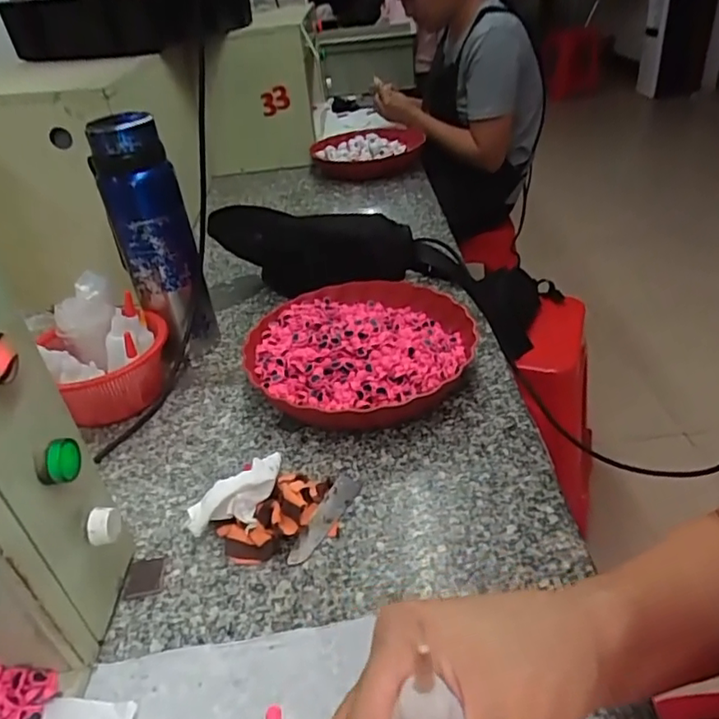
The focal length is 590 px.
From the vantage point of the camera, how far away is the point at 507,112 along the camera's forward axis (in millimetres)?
1363

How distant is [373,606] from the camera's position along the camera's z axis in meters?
0.427

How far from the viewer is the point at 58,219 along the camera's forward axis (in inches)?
27.50

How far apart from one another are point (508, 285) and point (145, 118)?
78.8 centimetres

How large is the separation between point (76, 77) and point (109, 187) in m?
0.621

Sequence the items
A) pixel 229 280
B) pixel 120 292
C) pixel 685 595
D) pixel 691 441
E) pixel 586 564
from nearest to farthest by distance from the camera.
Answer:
pixel 685 595
pixel 586 564
pixel 120 292
pixel 229 280
pixel 691 441

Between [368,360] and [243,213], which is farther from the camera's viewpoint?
[243,213]

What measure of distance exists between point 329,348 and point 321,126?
4.531 feet

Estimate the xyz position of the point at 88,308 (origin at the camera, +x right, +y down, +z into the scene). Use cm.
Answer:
(-29.4, -5.5, 64.2)

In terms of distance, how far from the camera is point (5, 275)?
792 mm

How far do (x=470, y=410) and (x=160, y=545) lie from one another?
1.028 feet

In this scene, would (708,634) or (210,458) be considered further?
(210,458)

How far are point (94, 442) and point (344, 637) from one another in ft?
1.160

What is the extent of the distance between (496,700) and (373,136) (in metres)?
1.296

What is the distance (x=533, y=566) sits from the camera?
0.440 m

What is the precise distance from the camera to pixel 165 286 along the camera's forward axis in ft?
2.199

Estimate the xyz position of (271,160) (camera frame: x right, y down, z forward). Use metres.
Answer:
(-0.284, -0.638, 1.898)

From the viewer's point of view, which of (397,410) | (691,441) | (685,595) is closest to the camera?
(685,595)

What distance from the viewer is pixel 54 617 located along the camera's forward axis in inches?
14.48

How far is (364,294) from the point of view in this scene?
0.734m

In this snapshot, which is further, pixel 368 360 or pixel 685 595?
pixel 368 360

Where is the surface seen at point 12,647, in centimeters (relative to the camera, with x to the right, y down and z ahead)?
(-22.2, 18.5, 37.9)

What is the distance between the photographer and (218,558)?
1.558 feet
